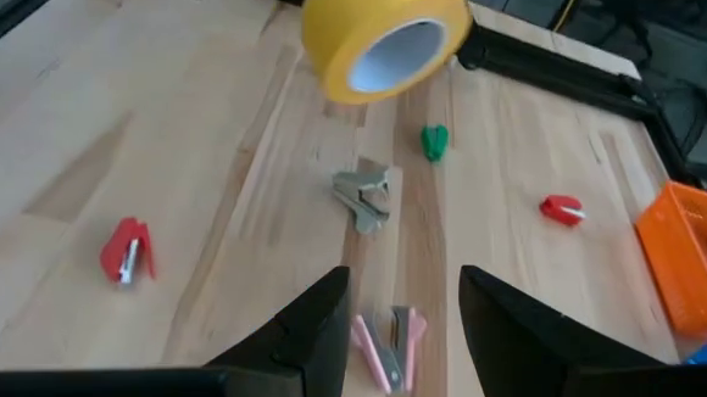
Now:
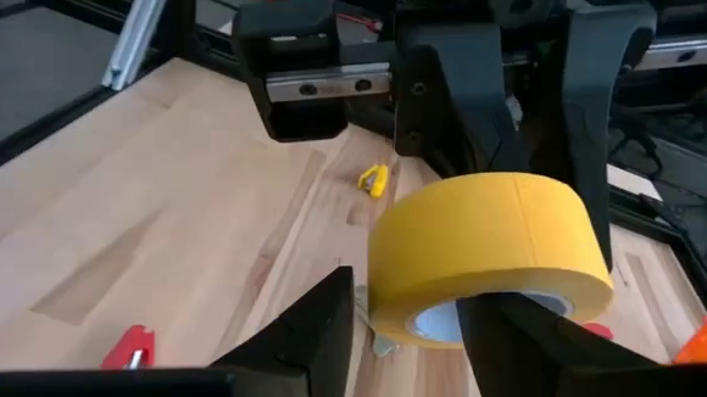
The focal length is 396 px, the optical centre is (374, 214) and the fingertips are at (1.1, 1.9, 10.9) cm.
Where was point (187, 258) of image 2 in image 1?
[166, 157]
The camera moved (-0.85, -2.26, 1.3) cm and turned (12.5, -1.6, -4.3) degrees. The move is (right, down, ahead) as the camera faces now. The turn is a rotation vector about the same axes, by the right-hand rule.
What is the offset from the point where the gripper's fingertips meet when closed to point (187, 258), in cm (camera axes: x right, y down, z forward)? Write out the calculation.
In image 1: (166, 157)
Lens distortion: small
Corrected for the turn = (166, 157) rotated by (-12.5, 1.6, 4.3) degrees = (184, 229)
Disparity in y = 229 - 258 = -29 px
Pixels from centre = 229 - 214 = 15 px
Depth = (focal length · move down - pixels from centre · move ahead) / disparity = (396 · (-2.26) - 15 · 1.3) / (-29) = (-894.96 - 19.5) / (-29) = -914.46 / (-29) = 31.5 cm
Right of the camera ≈ -15.0 cm
Down from the camera ≈ 3.6 cm
From the fingertips = (right, down, depth) - fingertips = (-15.0, 3.6, 31.5) - (1.1, 1.9, 10.9) = (-16.1, 1.7, 20.6) cm
If I closed now, would that point be between the fingertips? no
